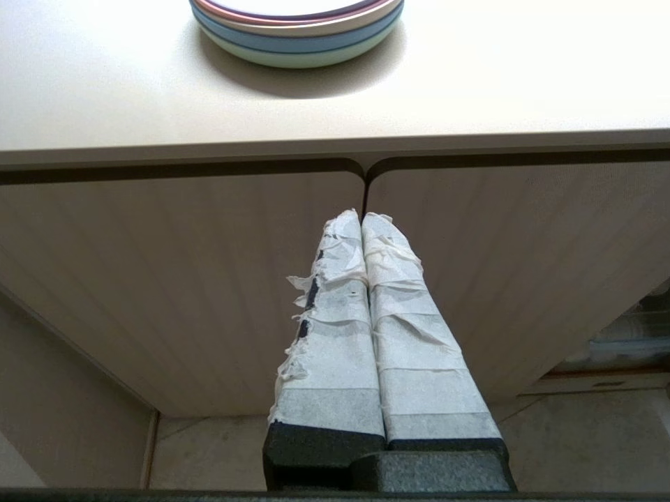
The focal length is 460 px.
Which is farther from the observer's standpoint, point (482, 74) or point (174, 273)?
point (174, 273)

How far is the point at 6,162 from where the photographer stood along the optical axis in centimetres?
34.5

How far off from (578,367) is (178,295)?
974 mm

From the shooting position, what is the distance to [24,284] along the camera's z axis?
502 mm

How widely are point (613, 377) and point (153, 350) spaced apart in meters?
1.030

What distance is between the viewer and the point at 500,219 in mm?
451

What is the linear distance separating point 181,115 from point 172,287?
0.766 feet

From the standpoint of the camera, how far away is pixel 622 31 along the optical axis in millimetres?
448

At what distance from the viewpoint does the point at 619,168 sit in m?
0.397

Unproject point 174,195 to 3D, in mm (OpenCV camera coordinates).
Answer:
(-138, -48, 385)

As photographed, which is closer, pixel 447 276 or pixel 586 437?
pixel 447 276

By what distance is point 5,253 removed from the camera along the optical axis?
17.55 inches

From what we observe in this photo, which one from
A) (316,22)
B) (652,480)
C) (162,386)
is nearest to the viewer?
(316,22)

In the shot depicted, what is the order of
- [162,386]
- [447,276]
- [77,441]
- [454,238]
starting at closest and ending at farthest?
[454,238] → [447,276] → [77,441] → [162,386]

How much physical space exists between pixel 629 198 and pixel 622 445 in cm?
94.3

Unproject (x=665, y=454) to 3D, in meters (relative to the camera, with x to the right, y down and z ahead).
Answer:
(0.791, 0.488, 1.093)

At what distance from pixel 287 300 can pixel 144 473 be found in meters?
0.728

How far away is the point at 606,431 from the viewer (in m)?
1.120

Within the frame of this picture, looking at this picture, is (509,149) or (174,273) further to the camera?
(174,273)

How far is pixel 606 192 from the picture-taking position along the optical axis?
1.396 feet

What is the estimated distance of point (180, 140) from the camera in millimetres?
344

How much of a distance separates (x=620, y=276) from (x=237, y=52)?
20.61 inches

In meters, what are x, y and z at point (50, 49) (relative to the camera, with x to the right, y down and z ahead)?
(-0.260, -0.185, 0.406)
